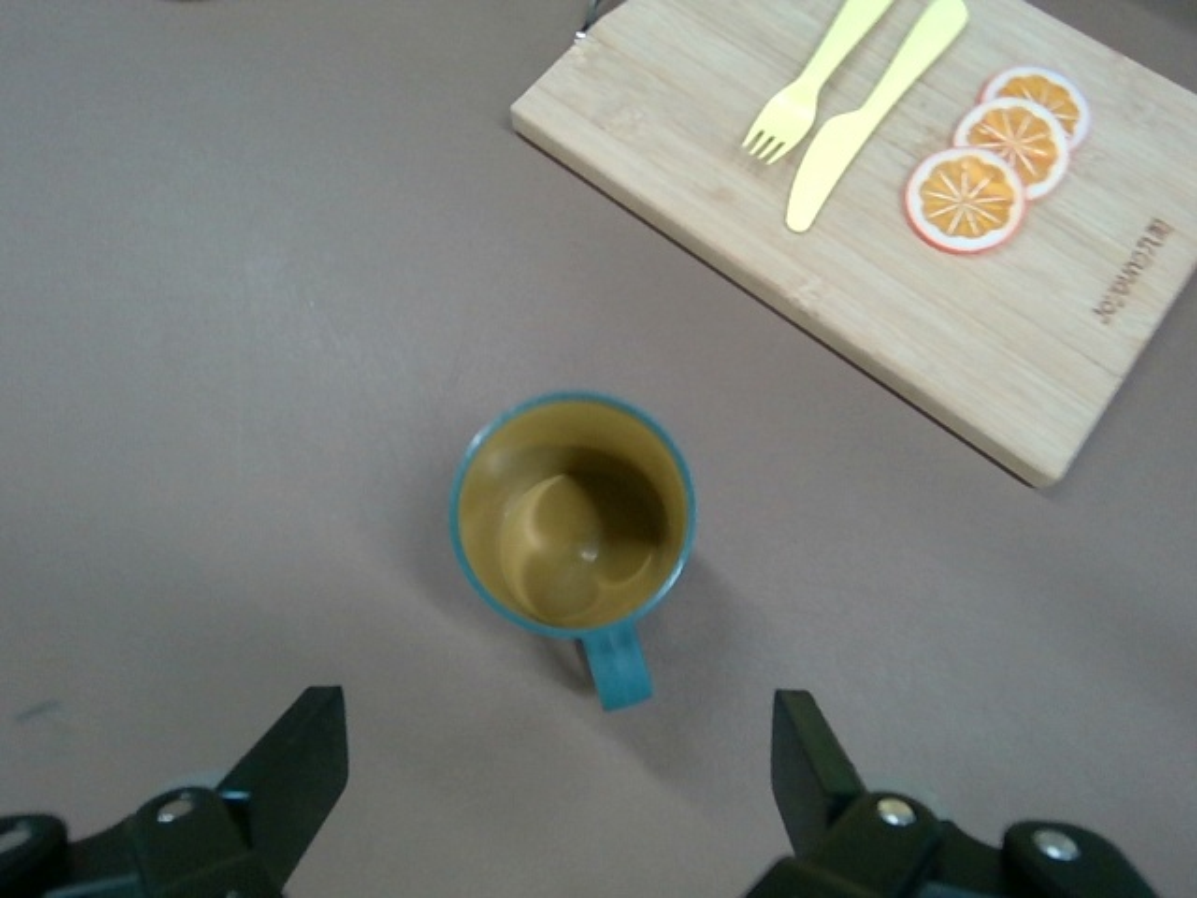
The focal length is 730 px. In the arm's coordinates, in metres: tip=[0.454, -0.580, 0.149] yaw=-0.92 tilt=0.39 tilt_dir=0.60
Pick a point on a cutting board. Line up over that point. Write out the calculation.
Cutting board: pixel (1012, 341)
Spot straight below the gripper: (576, 707)
Error right in the picture: about 0.211 m
Error up in the picture: about 0.162 m
Picture right, in the arm's axes = (cos(yaw), sin(yaw)) = (cos(-0.92), sin(-0.92)) = (0.606, -0.796)
Picture up, in the arm's axes = (-sin(yaw), cos(yaw)) = (0.796, 0.606)
Move = error right * picture right + error up * picture up = 0.211 * (0.606, -0.796) + 0.162 * (0.796, 0.606) = (0.257, -0.070) m
Target = tip + move = (0.454, -0.580) + (0.257, -0.070) = (0.711, -0.650) m
Length of the move = sqrt(0.257^2 + (-0.070)^2) = 0.266 m
Lined up already (within 0.02 m)? 0.266 >= 0.02, so no
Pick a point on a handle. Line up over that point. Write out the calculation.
Handle: pixel (612, 650)
Spot straight below the gripper: (576, 707)
Error right in the picture: about 0.014 m
Error up in the picture: about 0.020 m
Picture right, in the arm's axes = (cos(yaw), sin(yaw)) = (cos(-0.92), sin(-0.92)) = (0.606, -0.796)
Picture up, in the arm's axes = (-sin(yaw), cos(yaw)) = (0.796, 0.606)
Move = error right * picture right + error up * picture up = 0.014 * (0.606, -0.796) + 0.020 * (0.796, 0.606) = (0.024, 0.001) m
Target = tip + move = (0.454, -0.580) + (0.024, 0.001) = (0.478, -0.579) m
Length of the move = sqrt(0.024^2 + 0.001^2) = 0.024 m
Lined up already (within 0.02 m)? 0.024 >= 0.02, so no
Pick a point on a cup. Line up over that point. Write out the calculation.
Cup: pixel (571, 515)
Spot straight below the gripper: (576, 707)
Error right in the picture: about -0.001 m
Error up in the picture: about 0.084 m
Picture right, in the arm's axes = (cos(yaw), sin(yaw)) = (cos(-0.92), sin(-0.92)) = (0.606, -0.796)
Picture up, in the arm's axes = (-sin(yaw), cos(yaw)) = (0.796, 0.606)
Move = error right * picture right + error up * picture up = -0.001 * (0.606, -0.796) + 0.084 * (0.796, 0.606) = (0.066, 0.052) m
Target = tip + move = (0.454, -0.580) + (0.066, 0.052) = (0.520, -0.528) m
Length of the move = sqrt(0.066^2 + 0.052^2) = 0.084 m
Lined up already (within 0.02 m)? 0.084 >= 0.02, so no
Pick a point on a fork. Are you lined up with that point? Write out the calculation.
Fork: pixel (782, 122)
Spot straight below the gripper: (576, 707)
Error right in the picture: about 0.110 m
Error up in the picture: about 0.285 m
Picture right, in the arm's axes = (cos(yaw), sin(yaw)) = (cos(-0.92), sin(-0.92)) = (0.606, -0.796)
Picture up, in the arm's axes = (-sin(yaw), cos(yaw)) = (0.796, 0.606)
Move = error right * picture right + error up * picture up = 0.110 * (0.606, -0.796) + 0.285 * (0.796, 0.606) = (0.294, 0.085) m
Target = tip + move = (0.454, -0.580) + (0.294, 0.085) = (0.748, -0.495) m
Length of the move = sqrt(0.294^2 + 0.085^2) = 0.306 m
Lined up (within 0.02 m)? 0.306 >= 0.02, so no
